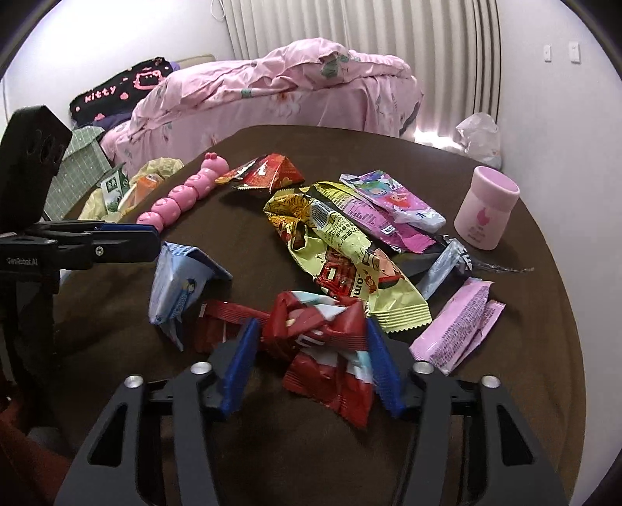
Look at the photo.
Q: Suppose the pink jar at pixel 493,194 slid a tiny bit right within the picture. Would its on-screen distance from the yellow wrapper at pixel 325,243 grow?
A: yes
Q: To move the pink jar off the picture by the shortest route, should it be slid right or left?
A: right
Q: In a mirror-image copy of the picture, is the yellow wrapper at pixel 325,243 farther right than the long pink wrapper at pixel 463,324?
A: yes
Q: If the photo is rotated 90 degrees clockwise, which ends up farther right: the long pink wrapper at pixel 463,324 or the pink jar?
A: the pink jar
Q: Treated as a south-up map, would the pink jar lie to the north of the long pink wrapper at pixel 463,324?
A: no
